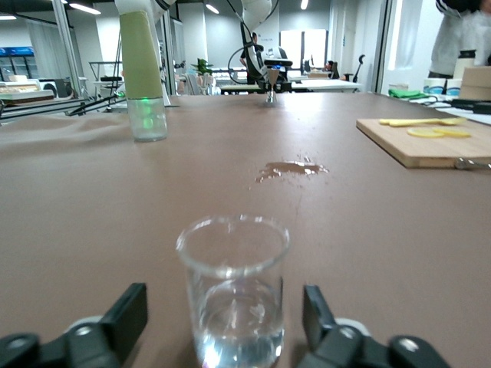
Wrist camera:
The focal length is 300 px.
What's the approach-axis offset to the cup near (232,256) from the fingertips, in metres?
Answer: 0.05m
